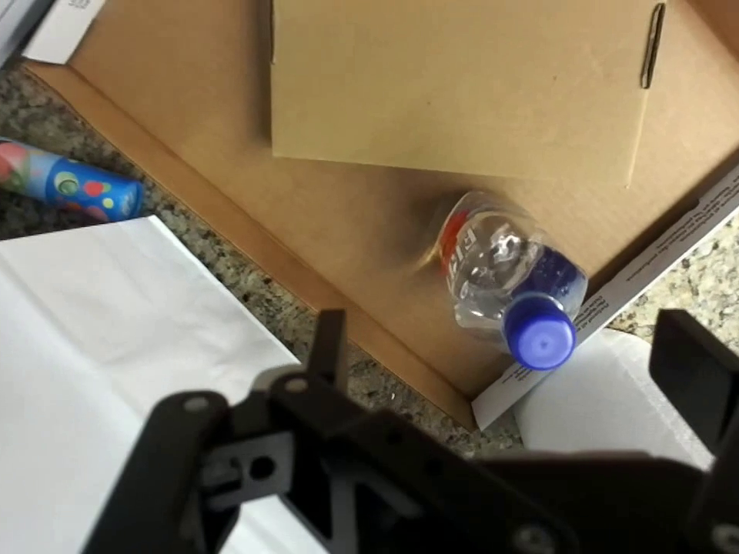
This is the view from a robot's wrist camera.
point [35, 365] z distance from camera ... 24 centimetres.
deeper of point [682, 116] and point [146, 405] ... Point [682, 116].
camera proximity point [20, 428] vs point [649, 507] ... Point [649, 507].
point [352, 230] distance from lens ... 42 centimetres.
point [146, 405] → point [35, 365] length ... 5 centimetres.
point [95, 445] camera range ... 24 centimetres.
measured distance point [95, 445] to point [20, 428] ... 3 centimetres.
